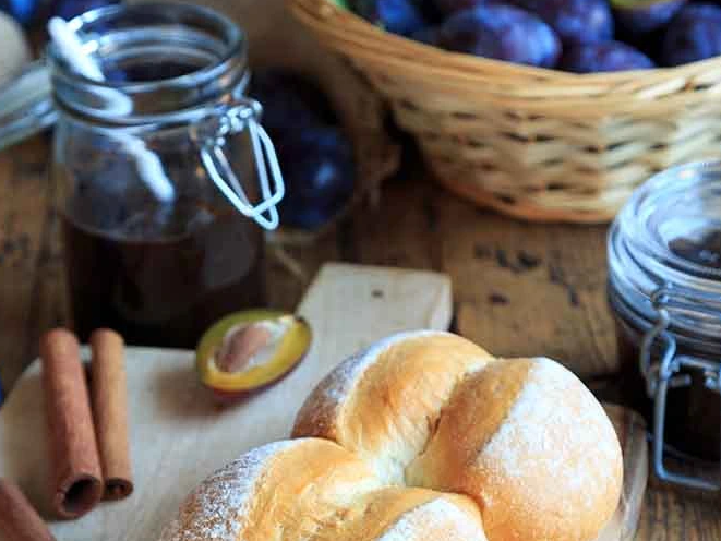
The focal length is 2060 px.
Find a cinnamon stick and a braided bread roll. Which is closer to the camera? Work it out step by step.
Cinnamon stick: pixel (69, 425), depth ≈ 75.0 cm
Braided bread roll: pixel (384, 525), depth ≈ 64.3 cm
Compare the depths: 64.3 < 75.0
Answer: braided bread roll
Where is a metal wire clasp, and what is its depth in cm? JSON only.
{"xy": [711, 371], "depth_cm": 72.6}
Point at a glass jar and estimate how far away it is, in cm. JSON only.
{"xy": [140, 165], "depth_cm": 79.4}
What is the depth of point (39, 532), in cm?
71.7
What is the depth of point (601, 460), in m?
0.684
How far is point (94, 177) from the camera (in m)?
0.807
